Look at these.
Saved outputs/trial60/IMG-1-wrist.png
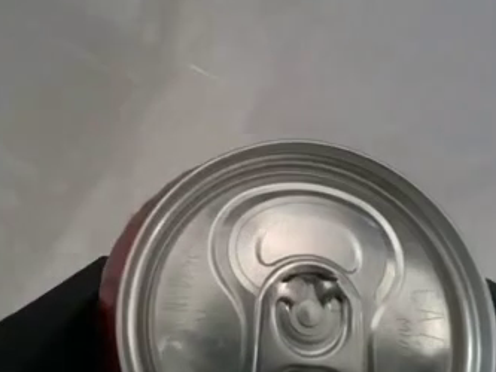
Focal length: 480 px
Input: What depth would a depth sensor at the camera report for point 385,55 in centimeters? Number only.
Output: 25
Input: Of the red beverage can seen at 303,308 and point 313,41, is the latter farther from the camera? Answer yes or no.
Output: yes
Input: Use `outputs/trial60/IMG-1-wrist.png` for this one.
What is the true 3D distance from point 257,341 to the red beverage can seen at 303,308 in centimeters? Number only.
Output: 1
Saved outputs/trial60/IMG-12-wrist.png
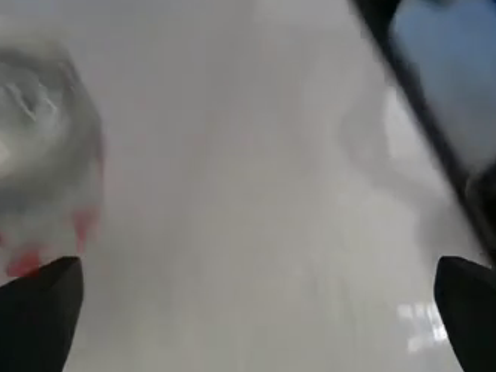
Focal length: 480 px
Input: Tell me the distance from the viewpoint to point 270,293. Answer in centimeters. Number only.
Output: 24
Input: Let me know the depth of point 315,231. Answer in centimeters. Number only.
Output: 27
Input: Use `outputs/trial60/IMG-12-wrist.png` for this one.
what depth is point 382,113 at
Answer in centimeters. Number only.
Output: 34
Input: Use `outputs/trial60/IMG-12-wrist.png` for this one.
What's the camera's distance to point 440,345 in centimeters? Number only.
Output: 26
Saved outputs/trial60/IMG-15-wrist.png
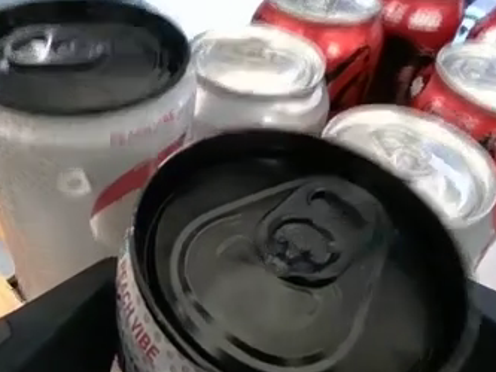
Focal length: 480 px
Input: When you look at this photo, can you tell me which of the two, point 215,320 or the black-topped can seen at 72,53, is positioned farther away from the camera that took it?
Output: black-topped can seen at 72,53
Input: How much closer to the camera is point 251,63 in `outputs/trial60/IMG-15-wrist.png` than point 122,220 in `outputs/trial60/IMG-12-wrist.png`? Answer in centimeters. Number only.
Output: 6
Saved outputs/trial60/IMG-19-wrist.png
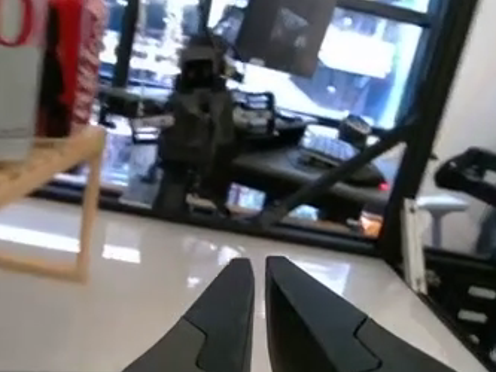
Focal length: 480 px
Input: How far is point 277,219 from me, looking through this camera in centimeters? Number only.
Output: 78
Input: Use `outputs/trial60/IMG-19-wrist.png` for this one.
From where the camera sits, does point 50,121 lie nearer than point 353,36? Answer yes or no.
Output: yes
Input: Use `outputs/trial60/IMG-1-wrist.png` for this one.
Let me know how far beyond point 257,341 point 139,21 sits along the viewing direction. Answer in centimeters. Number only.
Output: 16
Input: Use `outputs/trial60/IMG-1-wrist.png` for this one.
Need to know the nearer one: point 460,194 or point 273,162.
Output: point 273,162
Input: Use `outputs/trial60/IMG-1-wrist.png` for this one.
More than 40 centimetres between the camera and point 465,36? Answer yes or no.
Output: no
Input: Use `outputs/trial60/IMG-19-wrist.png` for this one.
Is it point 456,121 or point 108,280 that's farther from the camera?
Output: point 456,121
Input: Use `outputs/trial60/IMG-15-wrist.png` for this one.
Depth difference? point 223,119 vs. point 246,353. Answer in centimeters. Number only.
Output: 10
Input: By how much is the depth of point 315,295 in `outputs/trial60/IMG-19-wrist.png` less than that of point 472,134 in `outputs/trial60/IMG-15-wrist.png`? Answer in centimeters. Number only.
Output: 10
